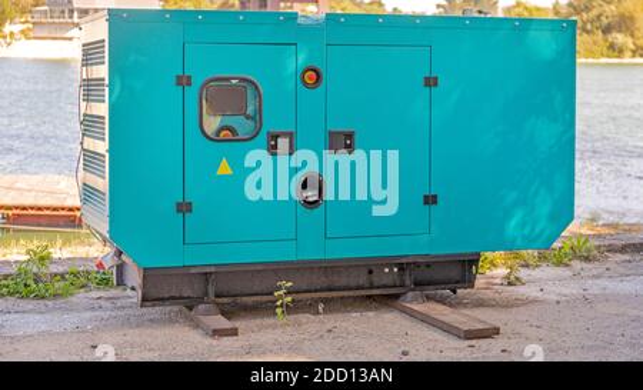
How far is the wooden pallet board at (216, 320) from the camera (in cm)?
796.3
